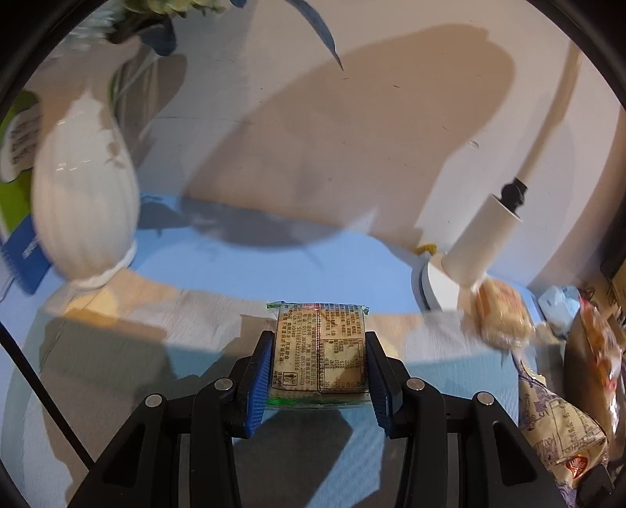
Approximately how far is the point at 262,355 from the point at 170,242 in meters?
0.155

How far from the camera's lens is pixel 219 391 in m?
0.074

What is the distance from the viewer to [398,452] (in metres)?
0.108

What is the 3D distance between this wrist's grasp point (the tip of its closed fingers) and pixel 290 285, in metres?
0.071

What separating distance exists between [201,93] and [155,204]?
5.19 inches

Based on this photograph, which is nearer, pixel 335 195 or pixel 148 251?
pixel 148 251

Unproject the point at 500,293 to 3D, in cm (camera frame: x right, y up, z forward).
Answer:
(18.0, -1.8, 18.4)

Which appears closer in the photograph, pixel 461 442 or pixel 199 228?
pixel 461 442

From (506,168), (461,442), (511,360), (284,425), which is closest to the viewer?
(461,442)

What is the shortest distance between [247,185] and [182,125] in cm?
10.2

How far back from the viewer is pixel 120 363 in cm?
9.8

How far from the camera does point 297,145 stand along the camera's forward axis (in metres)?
0.212

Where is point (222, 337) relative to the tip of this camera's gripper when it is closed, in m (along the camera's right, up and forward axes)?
(-0.057, -0.004, 0.007)

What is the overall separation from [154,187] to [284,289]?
8.27 inches

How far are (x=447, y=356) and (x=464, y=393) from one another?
0.113 ft

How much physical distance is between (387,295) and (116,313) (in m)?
0.221

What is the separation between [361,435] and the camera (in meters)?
0.114

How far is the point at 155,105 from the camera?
164mm

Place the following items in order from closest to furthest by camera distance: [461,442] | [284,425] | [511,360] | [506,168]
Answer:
[461,442] < [284,425] < [511,360] < [506,168]

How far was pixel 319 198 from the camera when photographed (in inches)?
9.94

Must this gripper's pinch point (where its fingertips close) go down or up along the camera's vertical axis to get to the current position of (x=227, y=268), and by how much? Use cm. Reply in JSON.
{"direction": "up", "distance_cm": 4.0}

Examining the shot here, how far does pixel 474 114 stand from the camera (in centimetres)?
16.8

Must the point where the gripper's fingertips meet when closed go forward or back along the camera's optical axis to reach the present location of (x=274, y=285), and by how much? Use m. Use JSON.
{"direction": "forward", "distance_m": 0.059}

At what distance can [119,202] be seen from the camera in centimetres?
11.5

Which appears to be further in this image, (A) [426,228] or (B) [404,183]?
(A) [426,228]

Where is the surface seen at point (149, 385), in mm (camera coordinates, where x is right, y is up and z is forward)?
(-90, -60, 98)

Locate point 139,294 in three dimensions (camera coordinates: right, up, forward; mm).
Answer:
(-124, -14, 137)
